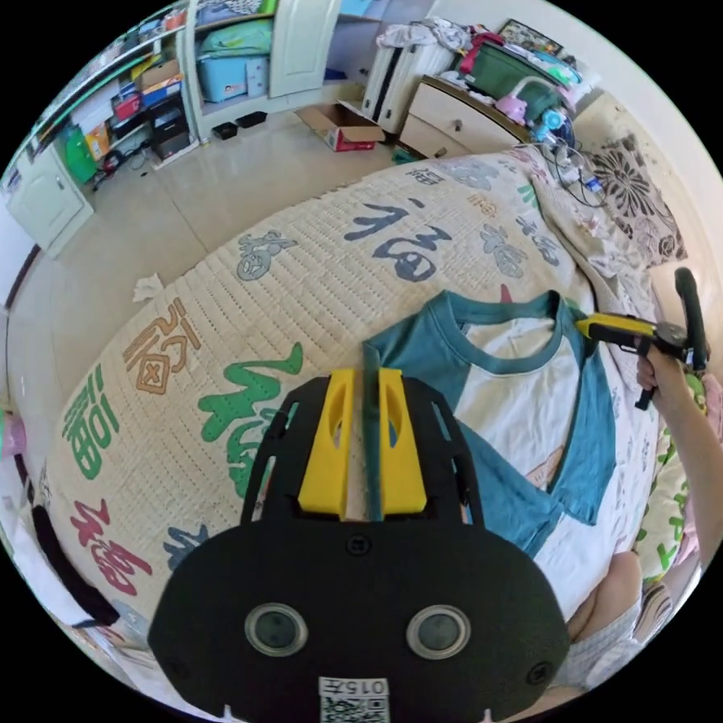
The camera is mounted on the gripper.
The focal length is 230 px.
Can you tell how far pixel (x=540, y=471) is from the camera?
Looks like 7.6 in.
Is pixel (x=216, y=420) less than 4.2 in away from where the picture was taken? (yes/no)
No.
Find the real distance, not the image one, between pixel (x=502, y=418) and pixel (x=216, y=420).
Roughly 10.0 in.
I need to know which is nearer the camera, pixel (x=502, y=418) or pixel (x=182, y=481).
Pixel (x=182, y=481) is closest.
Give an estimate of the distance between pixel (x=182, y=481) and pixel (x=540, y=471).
Roughly 13.9 in in a straight line.
